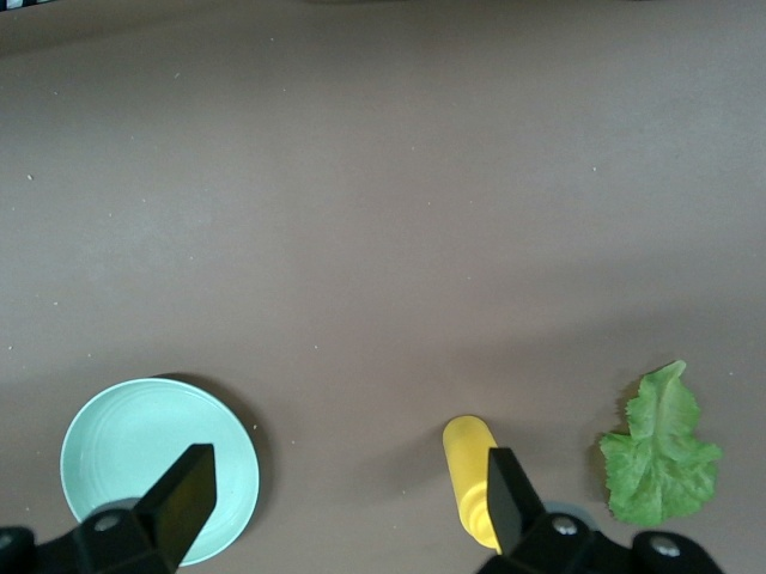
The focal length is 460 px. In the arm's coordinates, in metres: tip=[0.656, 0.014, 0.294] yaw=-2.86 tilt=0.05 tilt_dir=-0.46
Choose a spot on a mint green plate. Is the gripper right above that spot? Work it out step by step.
Mint green plate: pixel (132, 431)
Spot straight below the gripper: (383, 325)
Offset right in the image ≈ -0.258 m
Offset up in the image ≈ -0.107 m
Image right, in the arm's axes = (cos(yaw), sin(yaw)) = (cos(-2.86), sin(-2.86)) = (-0.961, -0.278)
Image up, in the arm's axes = (-sin(yaw), cos(yaw)) = (0.278, -0.961)
Move = offset right × image right + offset up × image up = -0.258 × (-0.961, -0.278) + (-0.107) × (0.278, -0.961) = (0.218, 0.175) m
New position = tip + move = (0.656, 0.014) + (0.218, 0.175) = (0.874, 0.189) m
Distance to move = √(0.218² + 0.175²) = 0.280 m
Lined up (within 0.02 m)? 0.280 ≥ 0.02, so no
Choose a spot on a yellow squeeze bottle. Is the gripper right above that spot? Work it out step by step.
Yellow squeeze bottle: pixel (469, 439)
Spot straight below the gripper: (383, 325)
Offset right in the image ≈ 0.077 m
Offset up in the image ≈ -0.095 m
Image right, in the arm's axes = (cos(yaw), sin(yaw)) = (cos(-2.86), sin(-2.86)) = (-0.961, -0.278)
Image up, in the arm's axes = (-sin(yaw), cos(yaw)) = (0.278, -0.961)
Move = offset right × image right + offset up × image up = 0.077 × (-0.961, -0.278) + (-0.095) × (0.278, -0.961) = (-0.100, 0.070) m
New position = tip + move = (0.656, 0.014) + (-0.100, 0.070) = (0.556, 0.084) m
Distance to move = √((-0.100)² + 0.070²) = 0.122 m
Lined up (within 0.02 m)? 0.122 ≥ 0.02, so no
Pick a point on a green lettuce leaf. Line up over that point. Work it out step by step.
Green lettuce leaf: pixel (661, 469)
Spot straight below the gripper: (383, 325)
Offset right in the image ≈ 0.276 m
Offset up in the image ≈ -0.147 m
Image right, in the arm's axes = (cos(yaw), sin(yaw)) = (cos(-2.86), sin(-2.86)) = (-0.961, -0.278)
Image up, in the arm's axes = (-sin(yaw), cos(yaw)) = (0.278, -0.961)
Move = offset right × image right + offset up × image up = 0.276 × (-0.961, -0.278) + (-0.147) × (0.278, -0.961) = (-0.306, 0.065) m
New position = tip + move = (0.656, 0.014) + (-0.306, 0.065) = (0.350, 0.079) m
Distance to move = √((-0.306)² + 0.065²) = 0.313 m
Already lined up (within 0.02 m)? 0.313 ≥ 0.02, so no
